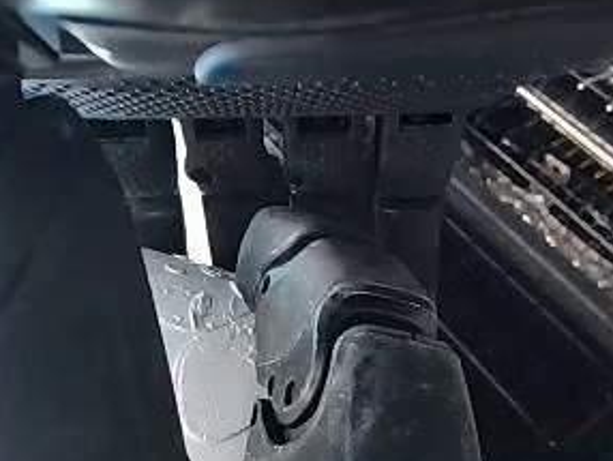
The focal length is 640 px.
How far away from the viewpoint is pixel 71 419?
5.8cm

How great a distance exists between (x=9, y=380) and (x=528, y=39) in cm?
5.5

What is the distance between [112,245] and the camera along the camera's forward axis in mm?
64

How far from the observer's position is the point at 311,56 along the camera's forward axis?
0.060m

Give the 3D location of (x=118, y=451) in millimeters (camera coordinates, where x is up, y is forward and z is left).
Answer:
(-21, 63, 18)

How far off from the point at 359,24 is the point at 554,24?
0.018 metres

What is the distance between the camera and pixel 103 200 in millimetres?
63

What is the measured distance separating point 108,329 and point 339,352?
2.6 centimetres

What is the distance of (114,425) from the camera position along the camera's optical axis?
0.204 ft

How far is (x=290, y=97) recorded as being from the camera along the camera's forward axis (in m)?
0.077

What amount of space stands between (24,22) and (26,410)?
33mm

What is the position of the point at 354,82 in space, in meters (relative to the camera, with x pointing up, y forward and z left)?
(0.017, 0.073, -0.005)

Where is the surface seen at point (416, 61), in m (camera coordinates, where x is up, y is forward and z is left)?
(0.016, 0.062, -0.011)

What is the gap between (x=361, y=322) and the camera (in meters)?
0.078

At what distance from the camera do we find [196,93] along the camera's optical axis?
8.1cm

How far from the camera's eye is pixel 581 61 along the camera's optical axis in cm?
6.4
